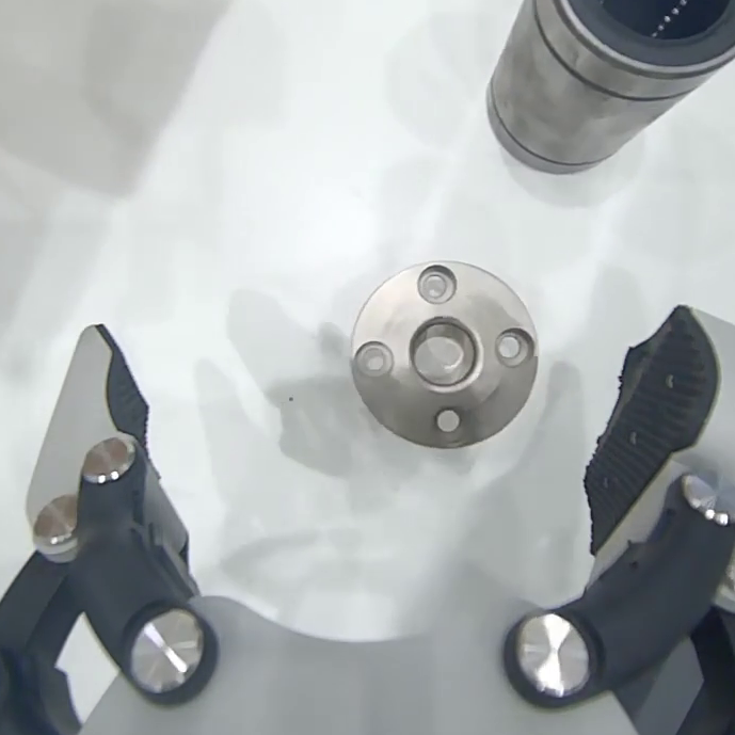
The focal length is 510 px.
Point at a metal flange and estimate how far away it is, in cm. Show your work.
Location: (444, 371)
Opposite edges: (353, 359), (538, 351)
Span in pixels = sqrt((538 - 353)^2 + (359 - 351)^2) = 185 px
Actual span: about 5.6 cm
Depth = focal length * actual span / span in pixels = 510 * 5.6 / 185 = 15.4 cm
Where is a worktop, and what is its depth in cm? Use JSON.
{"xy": [40, 187], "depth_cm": 18.3}
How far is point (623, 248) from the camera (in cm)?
17.7
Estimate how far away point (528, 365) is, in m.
0.154
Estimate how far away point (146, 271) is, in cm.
18.0
